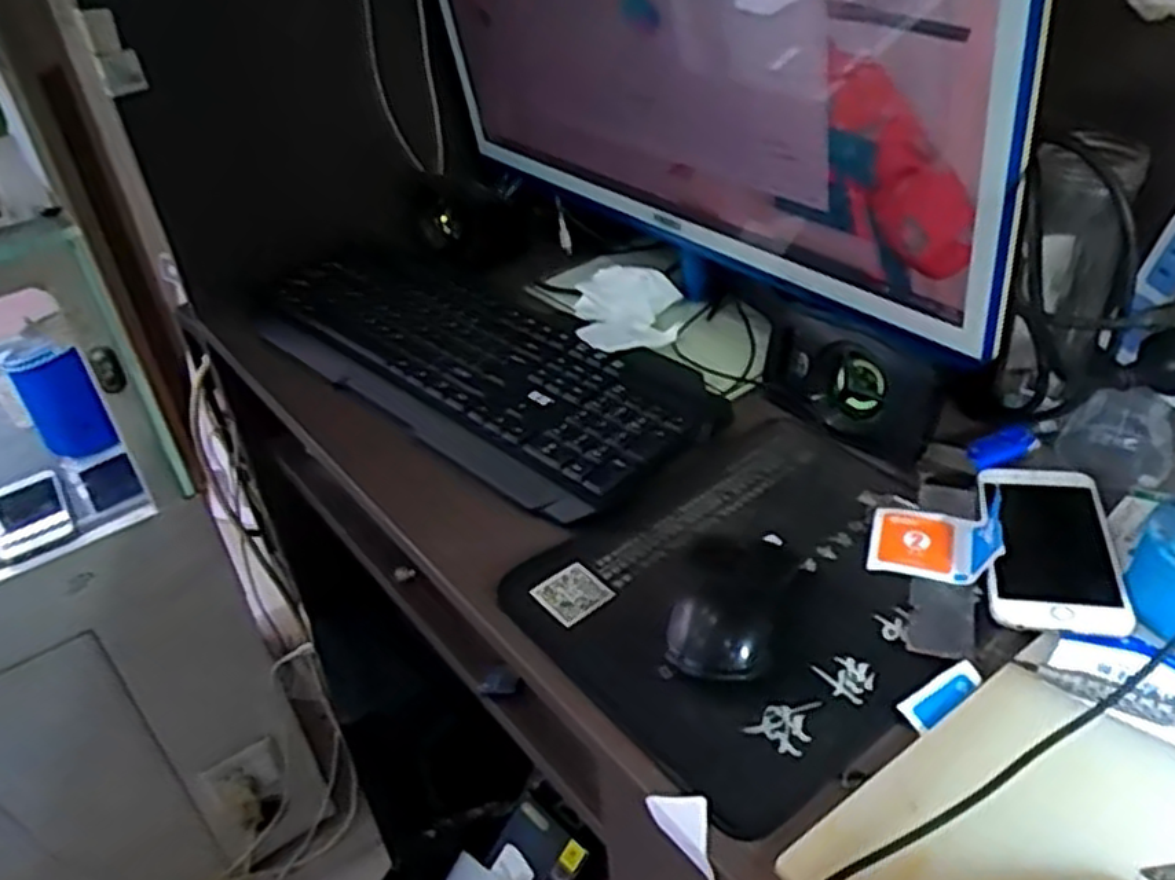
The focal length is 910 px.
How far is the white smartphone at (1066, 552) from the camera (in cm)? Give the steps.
Edges: (1054, 469), (1054, 631)
Real size parallel to the image plane ≈ 9.1 cm
Size in the image = 631 - 469 = 162 px
Depth = focal length * real size / size in the image = 910 * 9.1 / 162 = 51.1 cm
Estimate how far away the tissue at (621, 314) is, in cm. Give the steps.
Edges: (576, 301), (682, 300)
Real size parallel to the image plane ≈ 8.6 cm
Size in the image = sqrt((682 - 576)^2 + (301 - 300)^2) = 106 px
Depth = focal length * real size / size in the image = 910 * 8.6 / 106 = 73.8 cm
